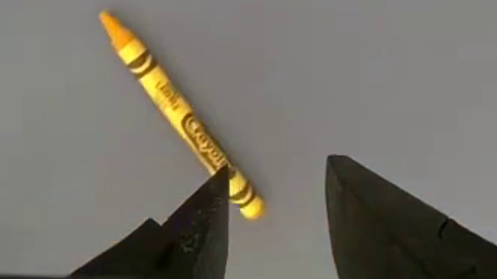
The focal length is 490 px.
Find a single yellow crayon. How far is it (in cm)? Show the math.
Location: (179, 113)
Edges: (102, 12), (259, 217)
Span in pixels = sqrt((259 - 102)^2 + (217 - 12)^2) = 258 px
True span: about 9.8 cm
Depth = focal length * true span / span in pixels = 490 * 9.8 / 258 = 18.6 cm
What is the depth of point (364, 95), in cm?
18.3
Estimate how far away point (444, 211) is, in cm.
19.8
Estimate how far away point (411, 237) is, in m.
0.07
